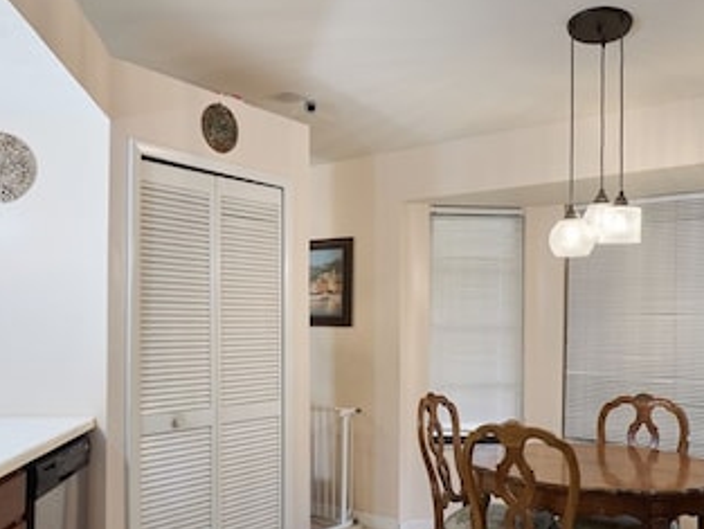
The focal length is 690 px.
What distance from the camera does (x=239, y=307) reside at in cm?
332

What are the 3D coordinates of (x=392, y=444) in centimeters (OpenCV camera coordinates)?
(26, 117, 440)

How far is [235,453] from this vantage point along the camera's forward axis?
3.23m

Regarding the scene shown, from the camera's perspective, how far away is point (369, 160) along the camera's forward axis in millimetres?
4744

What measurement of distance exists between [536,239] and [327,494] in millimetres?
2194

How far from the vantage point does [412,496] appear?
4.42 meters

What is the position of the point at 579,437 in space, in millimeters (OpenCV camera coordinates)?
(1453, 1117, 4391)

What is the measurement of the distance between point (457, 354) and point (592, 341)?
856 mm

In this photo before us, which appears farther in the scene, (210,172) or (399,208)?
(399,208)

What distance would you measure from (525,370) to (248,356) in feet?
6.79

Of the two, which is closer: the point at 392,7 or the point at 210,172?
the point at 392,7

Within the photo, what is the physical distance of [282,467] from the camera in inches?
136

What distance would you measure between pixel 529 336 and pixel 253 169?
2.23m

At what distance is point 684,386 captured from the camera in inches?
159

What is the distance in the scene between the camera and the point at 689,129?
3.60 m

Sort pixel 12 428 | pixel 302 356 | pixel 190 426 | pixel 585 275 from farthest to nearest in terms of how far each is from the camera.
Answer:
pixel 585 275
pixel 302 356
pixel 190 426
pixel 12 428

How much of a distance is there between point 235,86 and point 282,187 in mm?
553

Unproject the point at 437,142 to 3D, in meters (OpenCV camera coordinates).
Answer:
(0.53, -0.75, 4.43)

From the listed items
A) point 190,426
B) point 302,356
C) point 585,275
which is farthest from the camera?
point 585,275

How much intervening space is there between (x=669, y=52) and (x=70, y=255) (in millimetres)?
2638

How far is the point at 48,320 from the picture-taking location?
110 inches

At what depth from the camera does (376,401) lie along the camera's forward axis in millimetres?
4493

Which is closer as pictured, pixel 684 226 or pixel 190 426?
pixel 190 426
